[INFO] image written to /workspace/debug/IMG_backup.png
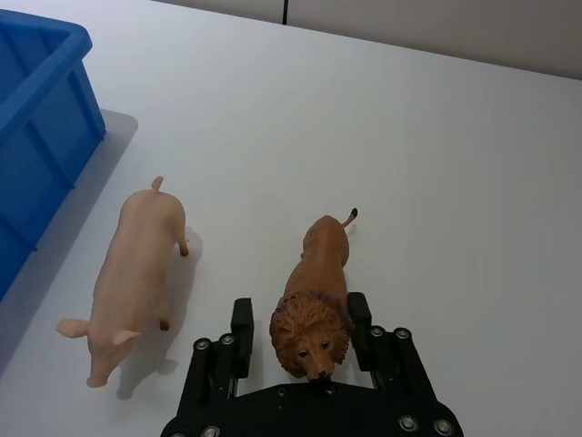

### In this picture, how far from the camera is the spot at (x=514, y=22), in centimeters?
35.0

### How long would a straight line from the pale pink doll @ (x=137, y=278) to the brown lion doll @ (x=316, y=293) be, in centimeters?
7.7

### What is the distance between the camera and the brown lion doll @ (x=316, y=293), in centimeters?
14.9

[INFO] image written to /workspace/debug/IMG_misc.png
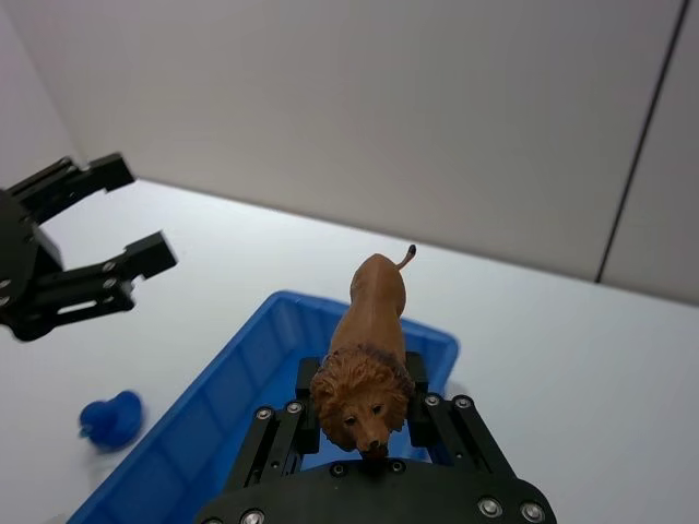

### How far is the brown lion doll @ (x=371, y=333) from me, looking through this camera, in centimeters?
15.5

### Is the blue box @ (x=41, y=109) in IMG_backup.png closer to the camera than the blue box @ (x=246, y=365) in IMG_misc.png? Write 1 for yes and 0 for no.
1

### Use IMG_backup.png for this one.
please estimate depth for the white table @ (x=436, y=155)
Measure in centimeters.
28.7

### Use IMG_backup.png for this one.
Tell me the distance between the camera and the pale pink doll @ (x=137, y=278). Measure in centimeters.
15.5

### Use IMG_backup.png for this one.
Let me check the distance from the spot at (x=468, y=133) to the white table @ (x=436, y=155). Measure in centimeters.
4.8

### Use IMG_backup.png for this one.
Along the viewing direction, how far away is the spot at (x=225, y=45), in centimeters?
34.8

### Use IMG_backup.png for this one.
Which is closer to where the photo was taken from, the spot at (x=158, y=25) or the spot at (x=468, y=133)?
spot at (x=468, y=133)

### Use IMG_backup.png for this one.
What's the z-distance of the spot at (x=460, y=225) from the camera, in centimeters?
24.6

